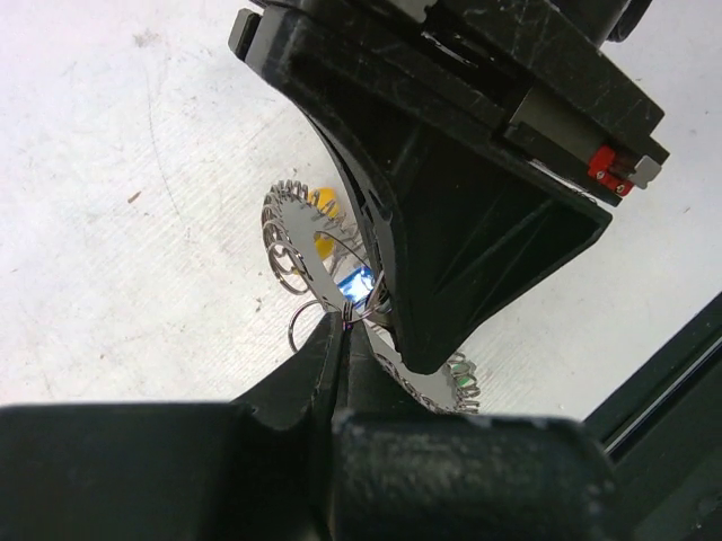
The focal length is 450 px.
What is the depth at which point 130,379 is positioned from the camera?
0.33m

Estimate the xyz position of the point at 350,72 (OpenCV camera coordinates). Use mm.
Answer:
(-1, -35, 77)

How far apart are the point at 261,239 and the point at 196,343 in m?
0.09

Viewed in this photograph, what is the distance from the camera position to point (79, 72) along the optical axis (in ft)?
1.17

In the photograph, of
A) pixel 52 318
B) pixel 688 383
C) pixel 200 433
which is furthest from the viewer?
pixel 52 318

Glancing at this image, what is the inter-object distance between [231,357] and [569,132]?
283 mm

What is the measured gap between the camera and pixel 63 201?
0.35 m

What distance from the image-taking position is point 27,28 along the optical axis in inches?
14.26

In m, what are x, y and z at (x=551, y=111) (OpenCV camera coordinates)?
(0.041, -0.035, 0.094)

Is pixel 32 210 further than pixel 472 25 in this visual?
Yes

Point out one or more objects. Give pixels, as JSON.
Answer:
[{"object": "keyring", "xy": [284, 229]}]

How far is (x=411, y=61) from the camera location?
0.08 meters

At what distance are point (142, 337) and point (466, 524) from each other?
349mm

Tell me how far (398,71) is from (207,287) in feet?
0.93

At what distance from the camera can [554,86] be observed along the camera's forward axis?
0.281 feet

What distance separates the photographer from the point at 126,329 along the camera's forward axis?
33.4 centimetres

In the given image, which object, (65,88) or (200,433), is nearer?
(200,433)

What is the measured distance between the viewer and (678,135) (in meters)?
0.32
